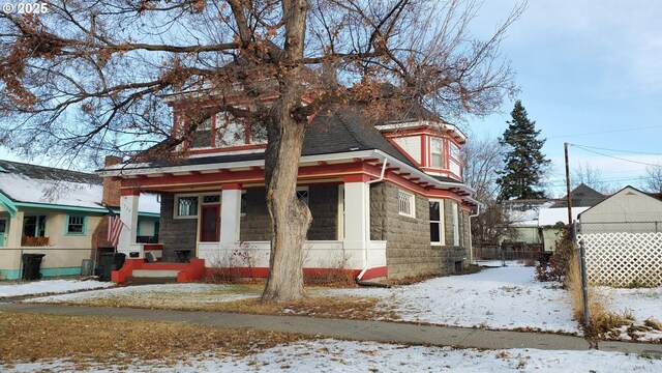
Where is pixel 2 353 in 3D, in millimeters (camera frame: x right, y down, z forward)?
(-4112, 2092, 6047)

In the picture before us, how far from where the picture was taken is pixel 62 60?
9406 millimetres

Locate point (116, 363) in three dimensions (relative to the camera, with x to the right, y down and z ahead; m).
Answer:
(-2.41, 1.98, 5.42)

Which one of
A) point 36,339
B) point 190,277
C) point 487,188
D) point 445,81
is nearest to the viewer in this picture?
point 36,339

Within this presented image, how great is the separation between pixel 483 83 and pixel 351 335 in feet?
18.6

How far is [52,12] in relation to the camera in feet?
30.2

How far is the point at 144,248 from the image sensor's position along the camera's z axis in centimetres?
1712

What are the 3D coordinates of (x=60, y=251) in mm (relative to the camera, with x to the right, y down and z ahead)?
(-11779, 2815, 21031)

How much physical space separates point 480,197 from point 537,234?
893cm

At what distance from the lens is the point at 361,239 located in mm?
13727

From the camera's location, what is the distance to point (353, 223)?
547 inches

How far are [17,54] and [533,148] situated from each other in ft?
184

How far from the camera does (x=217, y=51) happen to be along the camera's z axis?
10.2m

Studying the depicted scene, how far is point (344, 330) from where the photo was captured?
7363mm

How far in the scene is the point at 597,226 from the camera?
914 inches

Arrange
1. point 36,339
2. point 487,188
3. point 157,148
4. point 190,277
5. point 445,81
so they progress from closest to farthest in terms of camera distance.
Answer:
1. point 36,339
2. point 445,81
3. point 157,148
4. point 190,277
5. point 487,188

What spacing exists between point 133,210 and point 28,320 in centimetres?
890

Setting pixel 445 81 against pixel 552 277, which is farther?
pixel 552 277

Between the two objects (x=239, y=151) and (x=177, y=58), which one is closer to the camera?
(x=177, y=58)

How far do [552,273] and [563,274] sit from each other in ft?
1.09

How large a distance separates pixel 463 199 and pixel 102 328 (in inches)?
720

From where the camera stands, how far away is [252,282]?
14.5m
